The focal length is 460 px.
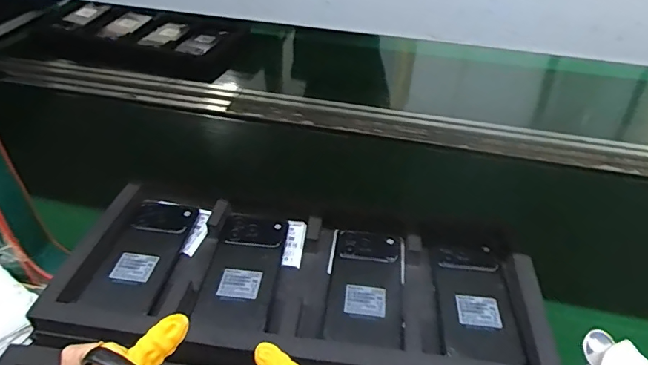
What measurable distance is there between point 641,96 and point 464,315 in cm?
148.0

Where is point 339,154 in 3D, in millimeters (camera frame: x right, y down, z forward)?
(28, -51, 844)

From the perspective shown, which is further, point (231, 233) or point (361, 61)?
point (361, 61)

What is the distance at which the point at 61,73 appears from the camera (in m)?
0.907

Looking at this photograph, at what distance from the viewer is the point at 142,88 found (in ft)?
3.048

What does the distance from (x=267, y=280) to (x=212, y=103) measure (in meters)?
0.537

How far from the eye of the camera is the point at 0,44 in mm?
1070

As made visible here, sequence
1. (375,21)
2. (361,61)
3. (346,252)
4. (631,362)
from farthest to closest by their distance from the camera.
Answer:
(361,61), (346,252), (631,362), (375,21)

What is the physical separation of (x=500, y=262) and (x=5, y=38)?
3.865 feet

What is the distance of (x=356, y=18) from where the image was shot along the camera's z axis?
0.315m

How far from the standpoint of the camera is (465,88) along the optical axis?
216.9 cm

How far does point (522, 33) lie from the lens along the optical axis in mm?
291

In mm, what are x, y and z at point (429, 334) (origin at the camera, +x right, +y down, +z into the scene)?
(100, 144, 435)

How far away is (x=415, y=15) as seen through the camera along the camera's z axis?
0.304 metres

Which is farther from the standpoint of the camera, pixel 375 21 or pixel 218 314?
pixel 218 314

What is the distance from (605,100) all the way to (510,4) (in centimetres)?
167.8

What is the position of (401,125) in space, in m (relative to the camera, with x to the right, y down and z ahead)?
(0.146, -0.109, 0.872)

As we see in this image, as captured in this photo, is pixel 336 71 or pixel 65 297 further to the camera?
pixel 336 71

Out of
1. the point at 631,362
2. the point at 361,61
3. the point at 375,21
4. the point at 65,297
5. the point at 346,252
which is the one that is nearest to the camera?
the point at 375,21

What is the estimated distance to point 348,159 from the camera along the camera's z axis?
845 mm

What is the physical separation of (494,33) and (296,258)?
325mm

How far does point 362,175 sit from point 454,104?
150.8 cm

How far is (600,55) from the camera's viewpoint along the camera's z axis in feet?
0.947
